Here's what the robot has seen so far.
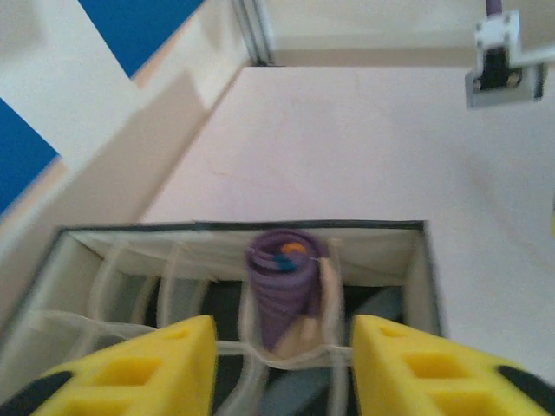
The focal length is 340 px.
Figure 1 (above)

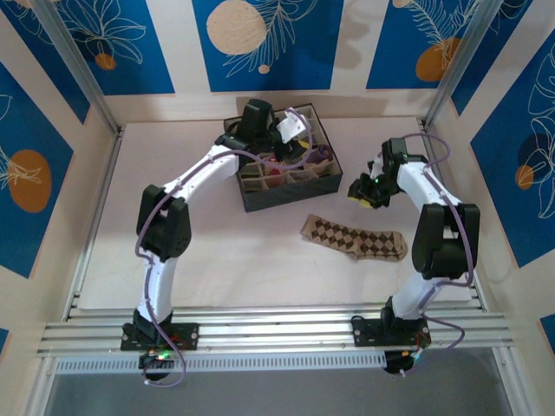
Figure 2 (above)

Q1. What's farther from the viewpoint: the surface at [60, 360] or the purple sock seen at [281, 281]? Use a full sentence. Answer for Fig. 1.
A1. Ranking the surface at [60, 360] and the purple sock seen at [281, 281] by depth, the farther comes out as the surface at [60, 360].

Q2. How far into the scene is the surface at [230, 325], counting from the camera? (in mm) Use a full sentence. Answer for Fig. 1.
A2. The surface at [230, 325] lies at roughly 316 millimetres from the camera.

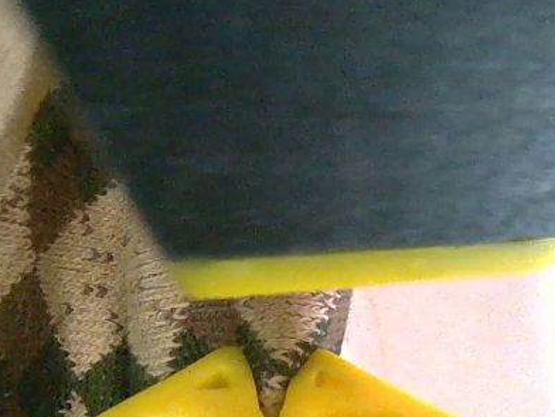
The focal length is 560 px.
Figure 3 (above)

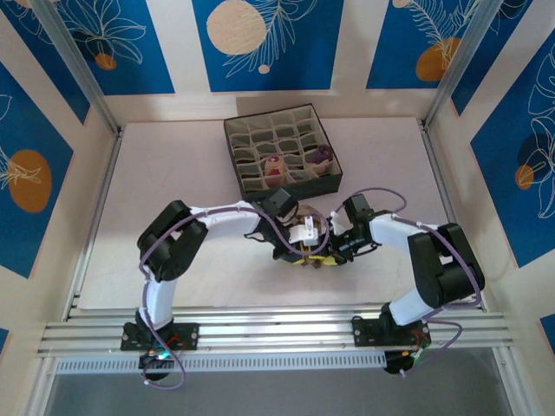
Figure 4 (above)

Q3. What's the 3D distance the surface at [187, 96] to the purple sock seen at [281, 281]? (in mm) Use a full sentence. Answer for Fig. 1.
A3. The purple sock seen at [281, 281] lies at a distance from the surface at [187, 96] of about 364 millimetres.

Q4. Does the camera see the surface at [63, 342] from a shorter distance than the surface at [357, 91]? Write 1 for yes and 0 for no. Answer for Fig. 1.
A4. 1

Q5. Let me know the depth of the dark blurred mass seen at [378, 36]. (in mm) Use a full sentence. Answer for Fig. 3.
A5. The camera is separated from the dark blurred mass seen at [378, 36] by 33 millimetres.

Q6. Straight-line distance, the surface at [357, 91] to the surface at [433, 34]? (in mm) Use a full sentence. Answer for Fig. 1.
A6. The Euclidean distance from the surface at [357, 91] to the surface at [433, 34] measures 157 millimetres.

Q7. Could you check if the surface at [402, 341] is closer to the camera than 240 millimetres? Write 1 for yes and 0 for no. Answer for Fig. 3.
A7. 1

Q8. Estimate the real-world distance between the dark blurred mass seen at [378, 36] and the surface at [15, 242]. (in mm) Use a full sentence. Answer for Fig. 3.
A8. distance from the dark blurred mass seen at [378, 36] to the surface at [15, 242] is roughly 79 millimetres

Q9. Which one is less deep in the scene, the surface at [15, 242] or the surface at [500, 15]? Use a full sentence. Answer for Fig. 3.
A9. Between the surface at [500, 15] and the surface at [15, 242], the nearer to the camera turns out to be the surface at [500, 15].

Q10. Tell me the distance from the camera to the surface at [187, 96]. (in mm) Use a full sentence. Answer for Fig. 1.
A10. The surface at [187, 96] is at a depth of 495 millimetres.

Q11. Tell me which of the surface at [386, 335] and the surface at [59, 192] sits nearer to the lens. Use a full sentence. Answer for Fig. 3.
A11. In the depth comparison of the surface at [386, 335] and the surface at [59, 192], the closer one is the surface at [59, 192].

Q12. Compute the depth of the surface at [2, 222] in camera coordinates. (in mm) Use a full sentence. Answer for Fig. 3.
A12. The camera depth at the surface at [2, 222] is 91 millimetres.

